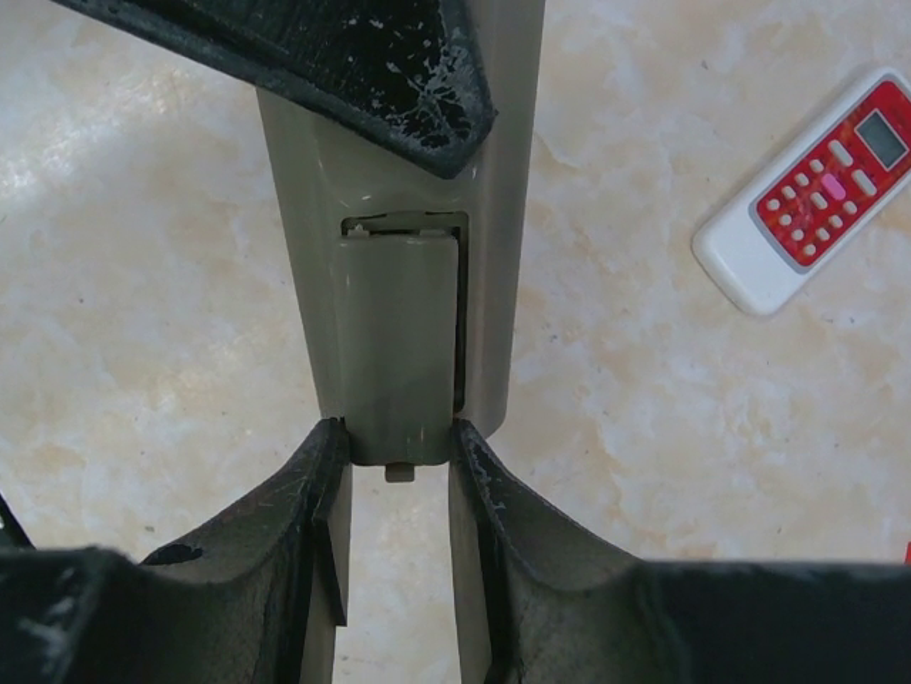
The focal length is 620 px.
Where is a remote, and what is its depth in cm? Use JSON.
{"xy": [786, 224], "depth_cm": 29.5}
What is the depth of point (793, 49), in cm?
30.8
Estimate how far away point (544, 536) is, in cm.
7.9
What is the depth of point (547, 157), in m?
0.299
